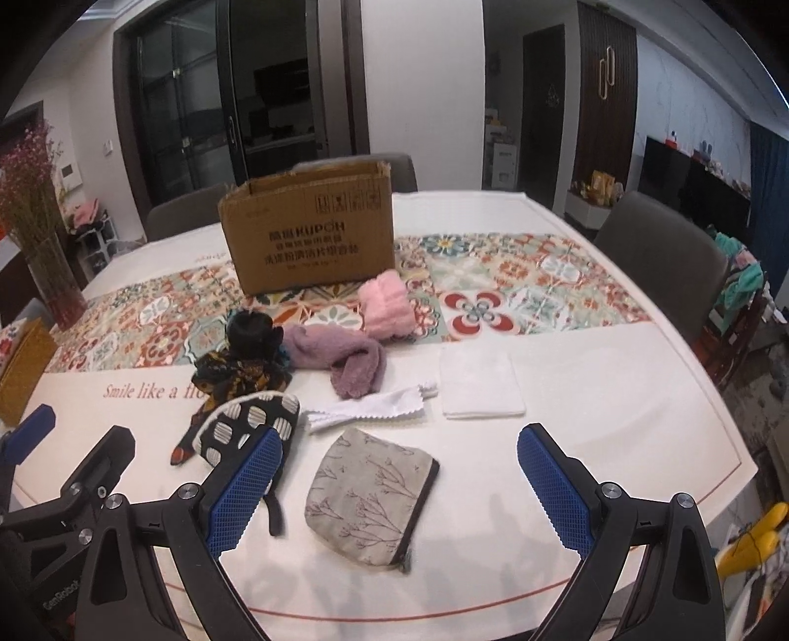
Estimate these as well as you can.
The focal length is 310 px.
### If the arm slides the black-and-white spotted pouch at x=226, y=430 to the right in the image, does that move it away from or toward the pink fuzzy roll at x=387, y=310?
toward

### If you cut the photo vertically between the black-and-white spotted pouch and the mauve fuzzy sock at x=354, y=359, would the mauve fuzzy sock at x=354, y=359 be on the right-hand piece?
yes

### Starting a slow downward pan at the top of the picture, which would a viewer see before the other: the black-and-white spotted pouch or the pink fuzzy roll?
the pink fuzzy roll

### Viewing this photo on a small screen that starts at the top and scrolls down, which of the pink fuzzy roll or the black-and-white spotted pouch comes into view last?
the black-and-white spotted pouch

